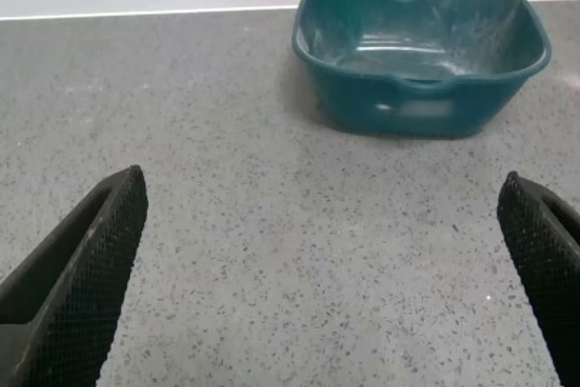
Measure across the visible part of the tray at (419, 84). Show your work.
Real size: about 19.8 cm
Opposite edges: (296, 55), (550, 55)
Size in pixels = 550 - 296 = 254 px
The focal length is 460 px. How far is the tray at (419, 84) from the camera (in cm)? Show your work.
Distance from the camera = focal length * real size / size in pixels = 460 * 19.8 / 254 = 35.9 cm
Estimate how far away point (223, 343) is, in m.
0.283
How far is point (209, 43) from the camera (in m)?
0.544
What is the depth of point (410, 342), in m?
0.280
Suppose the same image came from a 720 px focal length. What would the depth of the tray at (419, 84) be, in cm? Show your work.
Distance from the camera = focal length * real size / size in pixels = 720 * 19.8 / 254 = 56.1 cm
